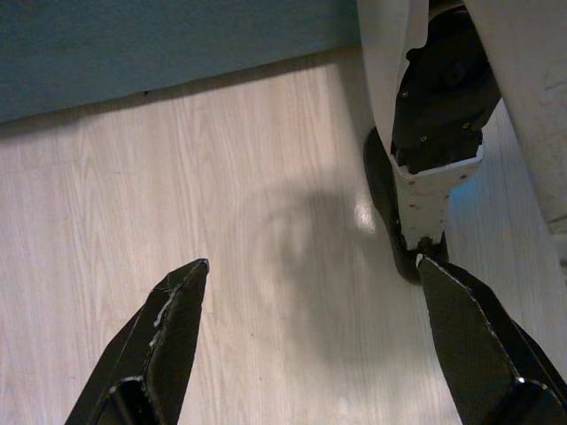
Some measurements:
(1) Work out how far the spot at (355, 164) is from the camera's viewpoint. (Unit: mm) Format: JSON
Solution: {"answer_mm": 505}
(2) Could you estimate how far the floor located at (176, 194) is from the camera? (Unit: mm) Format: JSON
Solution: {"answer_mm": 551}
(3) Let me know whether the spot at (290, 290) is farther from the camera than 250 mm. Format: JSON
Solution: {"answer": true}
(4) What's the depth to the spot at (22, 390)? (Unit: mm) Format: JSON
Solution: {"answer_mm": 570}
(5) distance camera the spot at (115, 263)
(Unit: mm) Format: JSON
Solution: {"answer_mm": 558}
